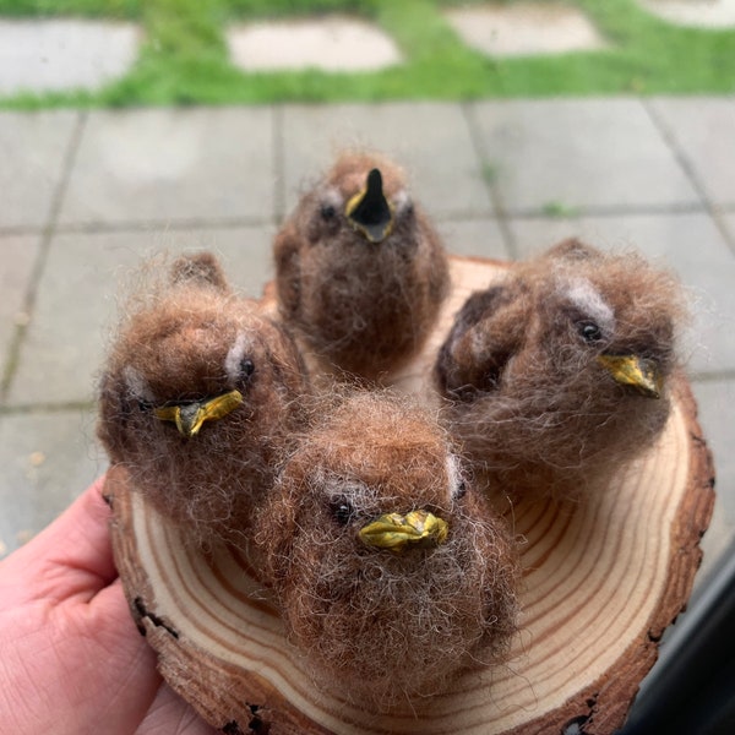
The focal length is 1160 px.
**Question:** farther from camera: the needle-felted bird sculpture at (386, 555) or the cut log surface?
**Answer:** The cut log surface

**Question:** Which is farther away in this picture, the spot at (364, 241) or the bird's yellow beak at (199, 412)?
**Answer:** The spot at (364, 241)

**Question:** How far back from the lens is the spot at (496, 342)?
**Answer:** 294 mm

**Question:** Report the depth value at the spot at (648, 486).
**Answer:** 316 mm

**Question:** For this image, determine the depth of the spot at (591, 603).
**Answer:** 292 mm

